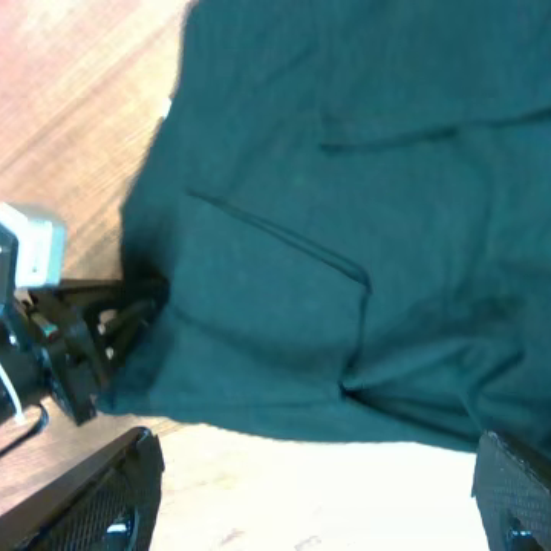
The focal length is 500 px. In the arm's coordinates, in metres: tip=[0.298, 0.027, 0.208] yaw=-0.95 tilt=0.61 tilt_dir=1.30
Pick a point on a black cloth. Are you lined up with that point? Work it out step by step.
Black cloth: pixel (469, 204)
Where the gripper would land if lowered straight down: (461, 347)
Error right in the image ~ 0.003 m
Error up in the image ~ 0.083 m
Image right, in the arm's axes = (cos(yaw), sin(yaw)) = (cos(-0.95), sin(-0.95)) = (0.582, -0.813)
Image up, in the arm's axes = (-sin(yaw), cos(yaw)) = (0.813, 0.582)
Move = error right * image right + error up * image up = 0.003 * (0.582, -0.813) + 0.083 * (0.813, 0.582) = (0.069, 0.046) m
Goal = tip + move = (0.298, 0.027) + (0.069, 0.046) = (0.367, 0.073) m
Length of the move = sqrt(0.069**2 + 0.046**2) = 0.083 m
Lined up (within 0.02 m)? 0.083 >= 0.02, so no
